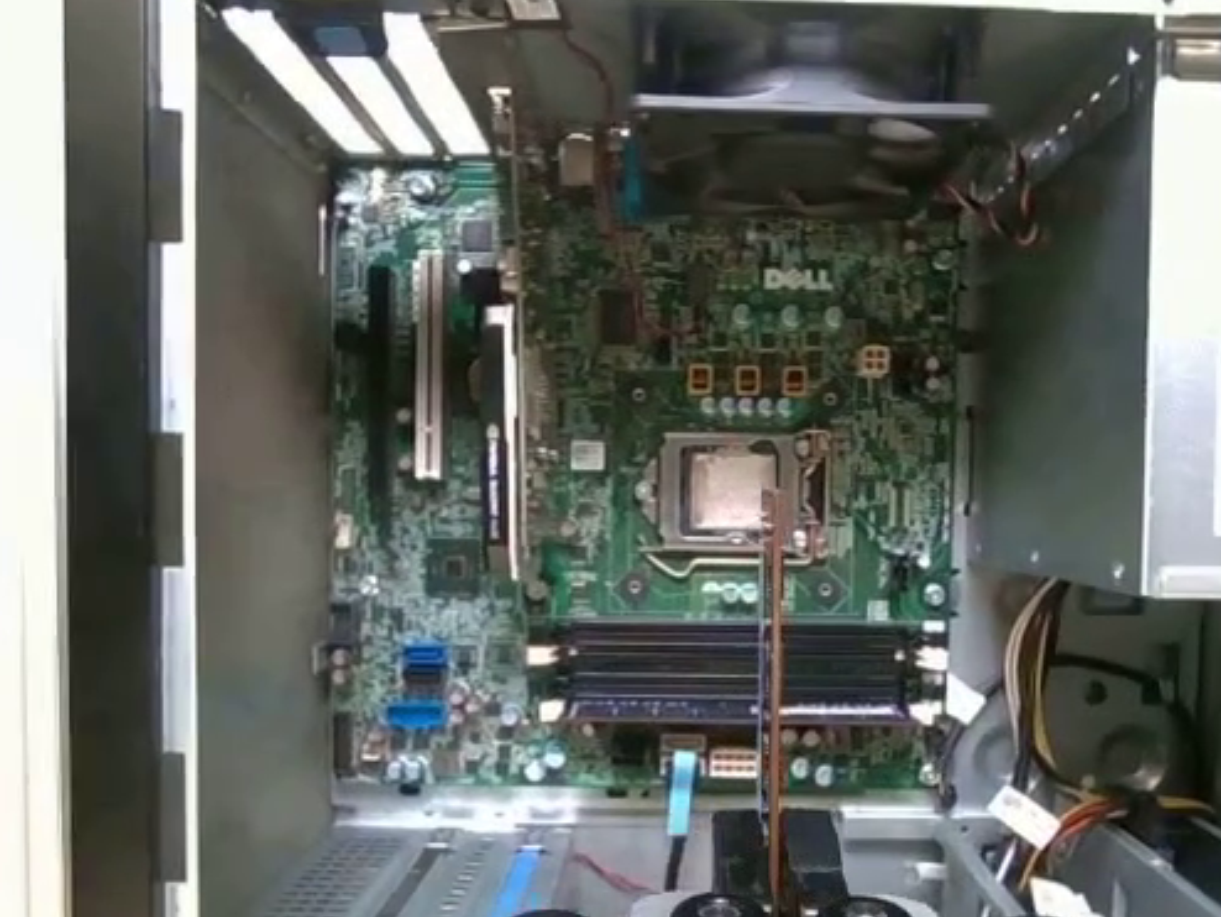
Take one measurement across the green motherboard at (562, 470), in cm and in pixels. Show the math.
Real size ≈ 24.3 cm
Endpoints: (334, 465), (949, 479)
Size in the image = √((949 - 334)² + (479 - 465)²) = 615 px
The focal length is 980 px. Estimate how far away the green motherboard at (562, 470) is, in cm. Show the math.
Distance from the camera = focal length × real size / size in the image = 980 × 24.3 / 615 = 38.7 cm
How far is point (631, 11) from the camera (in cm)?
23.3
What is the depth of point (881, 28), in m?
0.237
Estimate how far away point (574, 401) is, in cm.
38.4
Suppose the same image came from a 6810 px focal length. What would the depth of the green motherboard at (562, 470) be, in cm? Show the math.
Distance from the camera = focal length × real size / size in the image = 6810 × 24.3 / 615 = 269.1 cm
